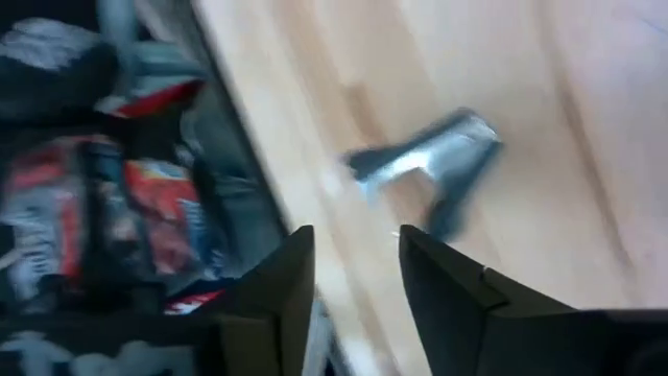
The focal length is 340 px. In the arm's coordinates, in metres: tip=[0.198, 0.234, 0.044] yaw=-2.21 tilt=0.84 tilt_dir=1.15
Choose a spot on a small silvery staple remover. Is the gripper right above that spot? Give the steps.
Small silvery staple remover: pixel (428, 166)
Where the gripper would land: (442, 195)
Gap right in the image ~ -0.005 m
Gap up in the image ~ 0.012 m
Image right, in the arm's axes = (cos(yaw), sin(yaw)) = (cos(-2.21), sin(-2.21)) = (-0.597, -0.803)
Image up, in the arm's axes = (-sin(yaw), cos(yaw)) = (0.803, -0.597)
Move = gap right * image right + gap up * image up = -0.005 * (-0.597, -0.803) + 0.012 * (0.803, -0.597) = (0.013, -0.003) m
New position = tip + move = (0.198, 0.234) + (0.013, -0.003) = (0.211, 0.231) m
Length of the move = sqrt(0.013**2 + (-0.003)**2) = 0.013 m
Lined up (within 0.02 m)? 0.013 < 0.02, so yes
